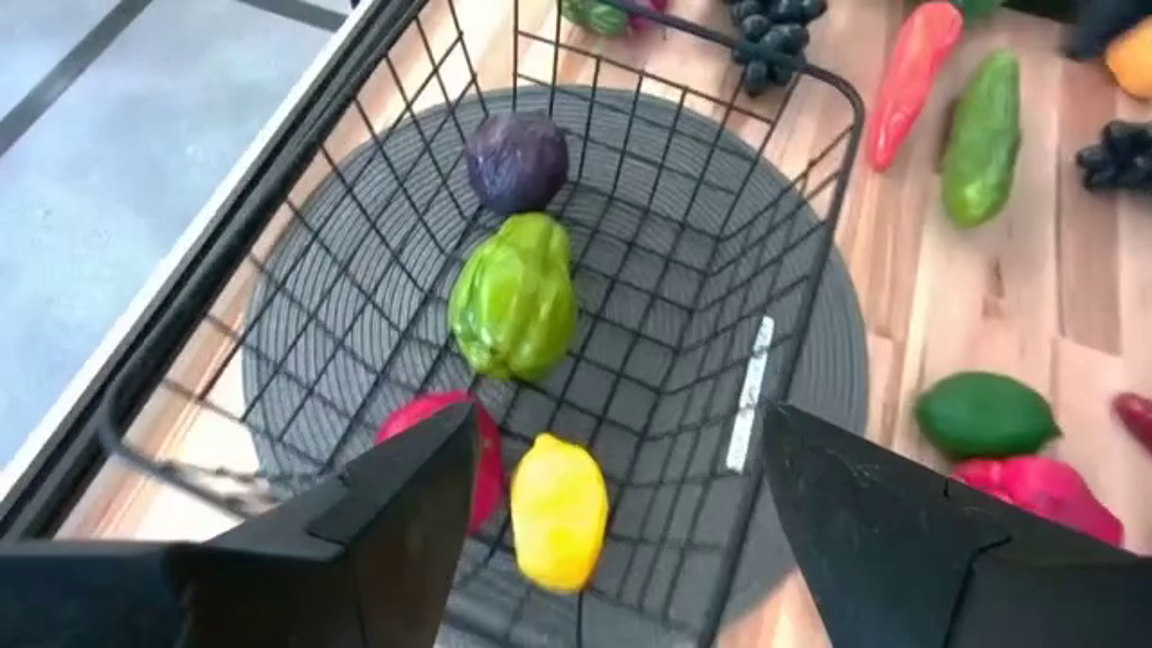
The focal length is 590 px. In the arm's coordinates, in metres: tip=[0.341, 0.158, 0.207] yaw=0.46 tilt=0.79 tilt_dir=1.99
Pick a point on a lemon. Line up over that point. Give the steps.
Lemon: pixel (560, 513)
Where the gripper would land: (589, 531)
Error right in the picture ≈ -0.013 m
Error up in the picture ≈ 0.008 m
Picture right, in the arm's axes = (cos(yaw), sin(yaw)) = (cos(0.46), sin(0.46)) = (0.896, 0.444)
Picture up, in the arm's axes = (-sin(yaw), cos(yaw)) = (-0.444, 0.896)
Move = error right × picture right + error up × picture up = -0.013 × (0.896, 0.444) + 0.008 × (-0.444, 0.896) = (-0.015, 0.001) m
New position = tip + move = (0.341, 0.158) + (-0.015, 0.001) = (0.326, 0.159) m
Distance to move = √((-0.015)² + 0.001²) = 0.015 m
Already lined up (within 0.02 m)? 0.015 < 0.02, so yes
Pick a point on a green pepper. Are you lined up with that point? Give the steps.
Green pepper: pixel (517, 299)
Where the gripper would land: (589, 531)
Error right in the picture ≈ -0.036 m
Error up in the picture ≈ 0.107 m
Picture right, in the arm's axes = (cos(yaw), sin(yaw)) = (cos(0.46), sin(0.46)) = (0.896, 0.444)
Picture up, in the arm's axes = (-sin(yaw), cos(yaw)) = (-0.444, 0.896)
Move = error right × picture right + error up × picture up = -0.036 × (0.896, 0.444) + 0.107 × (-0.444, 0.896) = (-0.080, 0.080) m
New position = tip + move = (0.341, 0.158) + (-0.080, 0.080) = (0.261, 0.238) m
Distance to move = √((-0.080)² + 0.080²) = 0.113 m
Lined up (within 0.02 m)? 0.113 ≥ 0.02, so no
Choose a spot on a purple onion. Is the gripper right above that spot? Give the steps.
Purple onion: pixel (517, 161)
Where the gripper would land: (589, 531)
Error right in the picture ≈ -0.041 m
Error up in the picture ≈ 0.197 m
Picture right, in the arm's axes = (cos(yaw), sin(yaw)) = (cos(0.46), sin(0.46)) = (0.896, 0.444)
Picture up, in the arm's axes = (-sin(yaw), cos(yaw)) = (-0.444, 0.896)
Move = error right × picture right + error up × picture up = -0.041 × (0.896, 0.444) + 0.197 × (-0.444, 0.896) = (-0.124, 0.158) m
New position = tip + move = (0.341, 0.158) + (-0.124, 0.158) = (0.217, 0.316) m
Distance to move = √((-0.124)² + 0.158²) = 0.201 m
Lined up (within 0.02 m)? 0.201 ≥ 0.02, so no
